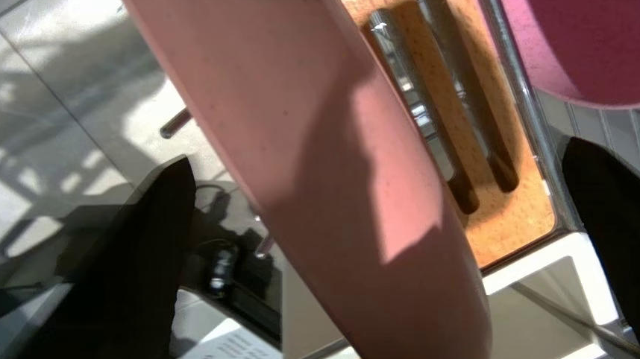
(1) Tell me the distance from the camera to point 529,253. (in cm)
Solution: 19.9 centimetres
(2) Depth reading at point 489,251 (cm)?
Solution: 20.1 centimetres
(3) Please tell me the depth of point 145,61 as seen from the camera. (in cm)
Solution: 71.8 centimetres
(4) Compute the norm of the vector from point 140,132 to point 145,61. (in cm)
Solution: 11.2 centimetres
(5) What's the z-distance of point 36,282 from the camera (cm)?
Solution: 60.7 centimetres
